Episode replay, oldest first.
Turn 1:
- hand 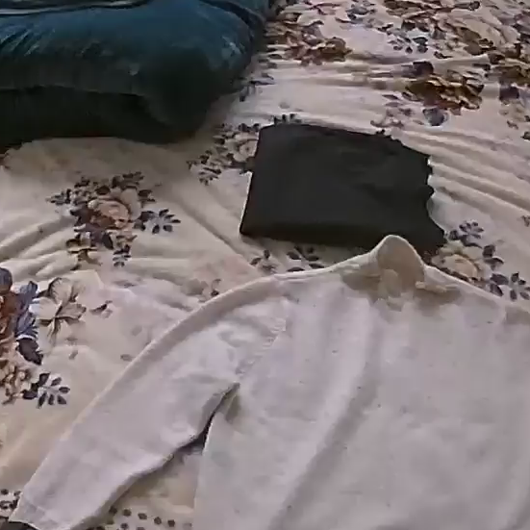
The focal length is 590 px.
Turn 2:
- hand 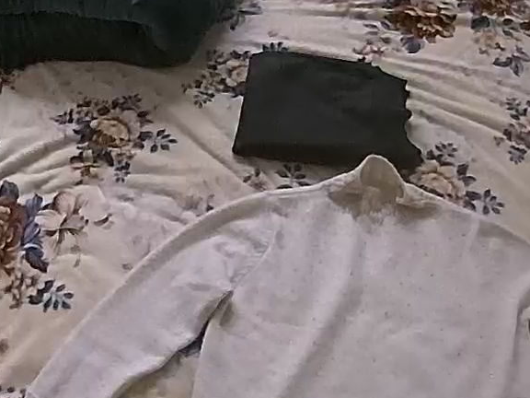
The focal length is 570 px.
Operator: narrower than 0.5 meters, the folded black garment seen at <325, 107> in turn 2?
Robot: Yep.
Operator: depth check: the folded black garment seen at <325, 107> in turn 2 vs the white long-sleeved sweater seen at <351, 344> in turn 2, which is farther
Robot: The folded black garment.
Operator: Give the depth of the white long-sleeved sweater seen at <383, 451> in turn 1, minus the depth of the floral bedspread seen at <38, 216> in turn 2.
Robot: -0.126 meters.
